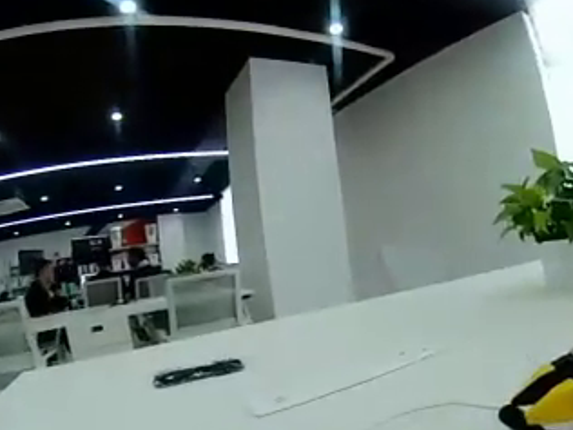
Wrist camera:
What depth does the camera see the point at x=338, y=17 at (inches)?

106.6 in from the camera.

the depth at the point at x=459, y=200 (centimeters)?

About 267.0 cm.

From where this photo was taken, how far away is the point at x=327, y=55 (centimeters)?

I'd estimate 326.8 cm.

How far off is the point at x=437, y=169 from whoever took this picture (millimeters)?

I'd estimate 2866 mm.

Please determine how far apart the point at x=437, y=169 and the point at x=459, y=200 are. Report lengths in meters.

approx 0.334 m

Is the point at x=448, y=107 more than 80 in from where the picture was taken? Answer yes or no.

yes

